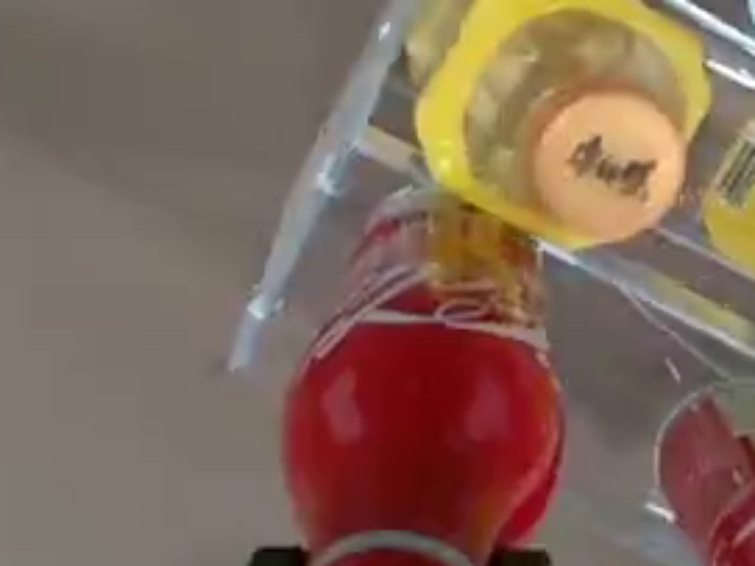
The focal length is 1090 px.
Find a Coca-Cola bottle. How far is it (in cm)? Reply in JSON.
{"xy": [422, 414], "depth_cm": 16.8}
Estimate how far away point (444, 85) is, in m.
0.252
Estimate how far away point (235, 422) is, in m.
0.557
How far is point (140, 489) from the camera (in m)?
0.567
